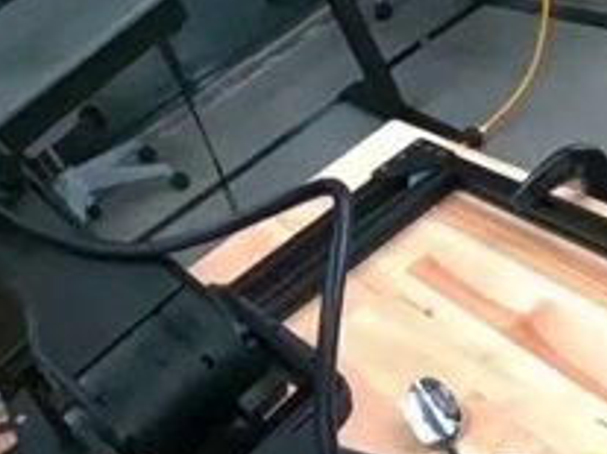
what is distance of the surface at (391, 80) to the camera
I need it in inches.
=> 132.5 inches, roughly.
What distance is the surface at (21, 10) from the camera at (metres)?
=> It's 1.693 metres away.
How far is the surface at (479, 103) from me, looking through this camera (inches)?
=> I'd say 120.1 inches.
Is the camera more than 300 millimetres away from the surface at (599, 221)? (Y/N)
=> Y.
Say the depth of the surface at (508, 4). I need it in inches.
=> Around 141.4 inches.
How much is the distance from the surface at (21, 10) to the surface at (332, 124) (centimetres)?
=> Somewhere around 184.2 centimetres.
